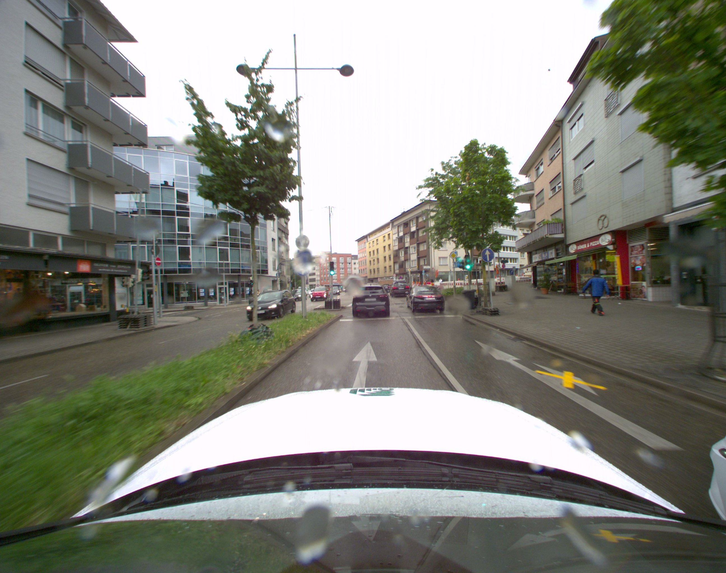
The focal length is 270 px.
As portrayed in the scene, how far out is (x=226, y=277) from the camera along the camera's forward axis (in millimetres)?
32108

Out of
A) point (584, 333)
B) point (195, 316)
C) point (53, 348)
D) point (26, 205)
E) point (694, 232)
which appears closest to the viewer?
point (584, 333)

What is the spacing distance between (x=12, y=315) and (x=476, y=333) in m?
17.8

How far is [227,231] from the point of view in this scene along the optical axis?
35.7 metres

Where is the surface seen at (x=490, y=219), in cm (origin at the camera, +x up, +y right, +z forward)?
(293, 549, 1222)

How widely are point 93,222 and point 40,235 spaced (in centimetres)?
239

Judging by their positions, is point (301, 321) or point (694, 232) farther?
point (694, 232)

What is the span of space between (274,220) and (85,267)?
1019 cm

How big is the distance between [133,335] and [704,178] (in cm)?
1682

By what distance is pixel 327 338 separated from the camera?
25.9 feet

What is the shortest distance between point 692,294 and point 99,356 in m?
19.5

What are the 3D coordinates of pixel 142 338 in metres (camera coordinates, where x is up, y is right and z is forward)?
(-2.03, -8.75, 10.52)

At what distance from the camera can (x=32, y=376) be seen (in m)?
5.57

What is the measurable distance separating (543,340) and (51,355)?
13720 millimetres

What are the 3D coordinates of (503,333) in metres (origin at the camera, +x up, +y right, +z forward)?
(-1.49, 4.19, 8.41)

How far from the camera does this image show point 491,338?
7518 millimetres

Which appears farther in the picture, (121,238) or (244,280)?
(244,280)

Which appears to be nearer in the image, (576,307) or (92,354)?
(92,354)

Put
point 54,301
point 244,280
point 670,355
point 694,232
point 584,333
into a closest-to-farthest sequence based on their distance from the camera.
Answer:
1. point 670,355
2. point 584,333
3. point 694,232
4. point 54,301
5. point 244,280

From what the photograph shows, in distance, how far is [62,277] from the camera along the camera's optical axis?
15575mm

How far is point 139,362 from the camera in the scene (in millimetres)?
6142

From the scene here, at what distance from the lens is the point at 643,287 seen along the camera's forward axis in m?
13.3

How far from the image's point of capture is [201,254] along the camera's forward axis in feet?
97.7
